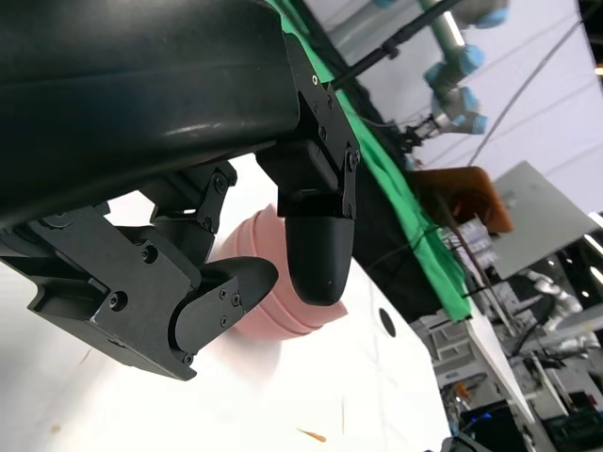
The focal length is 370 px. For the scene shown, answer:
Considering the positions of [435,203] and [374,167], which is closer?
[374,167]

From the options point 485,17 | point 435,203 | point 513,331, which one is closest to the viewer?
point 435,203

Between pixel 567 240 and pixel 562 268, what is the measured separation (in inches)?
72.79

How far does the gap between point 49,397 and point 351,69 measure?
83.9 centimetres

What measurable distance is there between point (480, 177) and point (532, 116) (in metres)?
0.966

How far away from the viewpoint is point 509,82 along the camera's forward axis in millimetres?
1745

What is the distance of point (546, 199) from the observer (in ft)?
4.959

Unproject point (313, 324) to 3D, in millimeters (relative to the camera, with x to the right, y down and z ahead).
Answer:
(5, 79, 300)

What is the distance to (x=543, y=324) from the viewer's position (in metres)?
2.887

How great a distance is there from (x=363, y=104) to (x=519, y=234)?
882mm

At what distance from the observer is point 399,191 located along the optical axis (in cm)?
99.5

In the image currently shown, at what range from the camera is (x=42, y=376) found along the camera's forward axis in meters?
0.197

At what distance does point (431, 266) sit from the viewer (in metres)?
1.056

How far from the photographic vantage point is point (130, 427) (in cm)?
21.8

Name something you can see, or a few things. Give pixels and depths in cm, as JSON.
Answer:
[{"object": "green cloth", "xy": [396, 179], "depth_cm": 102.5}]

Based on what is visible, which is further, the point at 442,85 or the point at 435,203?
the point at 442,85

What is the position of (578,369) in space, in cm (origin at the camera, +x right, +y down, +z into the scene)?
(212.5, 112.7, 289.5)

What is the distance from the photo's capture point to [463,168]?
3.840 feet
